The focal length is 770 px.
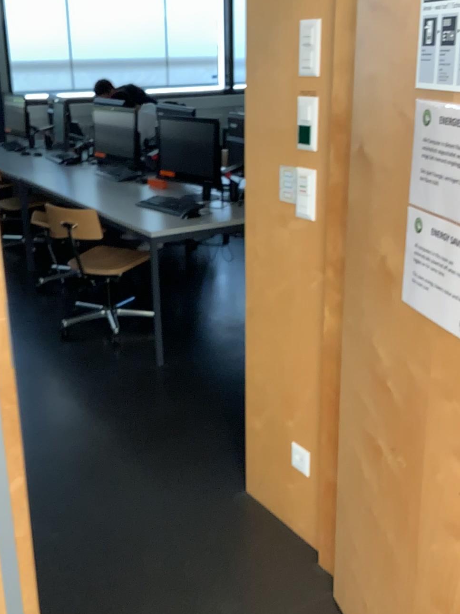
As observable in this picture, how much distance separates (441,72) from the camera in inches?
55.8

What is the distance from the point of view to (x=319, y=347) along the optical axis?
87.8 inches

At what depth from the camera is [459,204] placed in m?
1.40

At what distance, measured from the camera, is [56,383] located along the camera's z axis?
12.5 feet

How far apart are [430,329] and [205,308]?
330 cm

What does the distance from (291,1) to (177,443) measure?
1.85 m

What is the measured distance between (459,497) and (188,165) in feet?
11.2

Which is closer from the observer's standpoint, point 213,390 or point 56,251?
point 213,390

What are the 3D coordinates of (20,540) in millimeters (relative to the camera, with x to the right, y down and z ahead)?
(-465, 517, 1695)

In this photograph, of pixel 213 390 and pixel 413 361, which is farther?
pixel 213 390

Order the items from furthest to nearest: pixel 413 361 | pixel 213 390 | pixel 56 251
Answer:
pixel 56 251 > pixel 213 390 > pixel 413 361

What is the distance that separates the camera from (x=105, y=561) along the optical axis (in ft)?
8.14

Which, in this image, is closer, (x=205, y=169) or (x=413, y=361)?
(x=413, y=361)

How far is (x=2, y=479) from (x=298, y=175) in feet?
4.03

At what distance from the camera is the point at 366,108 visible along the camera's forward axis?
1.75 m

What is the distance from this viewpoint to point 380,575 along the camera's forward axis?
1910 millimetres

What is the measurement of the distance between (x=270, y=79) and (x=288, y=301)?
670 mm

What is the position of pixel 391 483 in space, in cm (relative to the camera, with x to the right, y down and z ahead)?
(37, 41, 180)

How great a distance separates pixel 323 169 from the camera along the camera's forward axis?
6.88ft

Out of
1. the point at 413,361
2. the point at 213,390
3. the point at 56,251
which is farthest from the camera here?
the point at 56,251

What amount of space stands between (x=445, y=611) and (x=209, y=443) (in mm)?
1722

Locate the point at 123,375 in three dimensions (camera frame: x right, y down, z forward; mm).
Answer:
(-542, 352, 3906)

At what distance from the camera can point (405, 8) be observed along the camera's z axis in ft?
4.99
